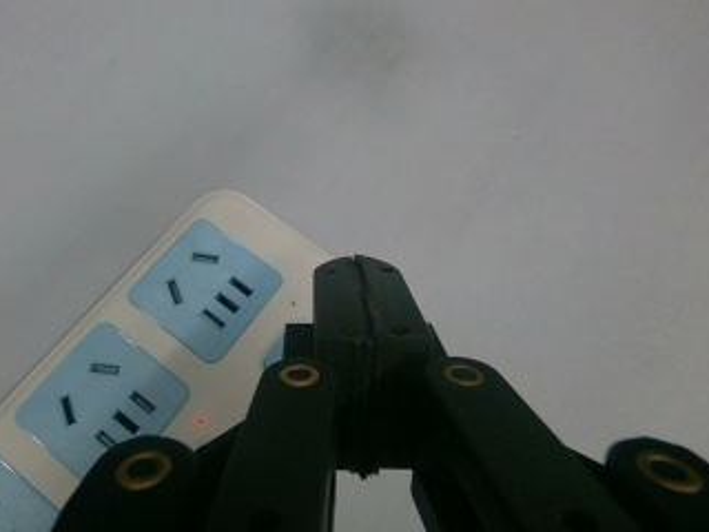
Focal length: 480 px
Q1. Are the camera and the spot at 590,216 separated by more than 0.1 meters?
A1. yes

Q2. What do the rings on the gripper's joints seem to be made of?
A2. They seem to be made of a brass-coloured metal.

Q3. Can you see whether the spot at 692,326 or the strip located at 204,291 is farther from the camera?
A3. spot at 692,326

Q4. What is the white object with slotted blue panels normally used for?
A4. Plugging in electrical devices

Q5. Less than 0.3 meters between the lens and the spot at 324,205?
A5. yes

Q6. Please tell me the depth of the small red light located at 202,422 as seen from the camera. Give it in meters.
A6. 0.125

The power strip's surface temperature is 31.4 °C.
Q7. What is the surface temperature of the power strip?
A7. The power strip's surface temperature is 31.4 °C.

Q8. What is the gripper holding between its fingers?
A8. Nothing that can be seen

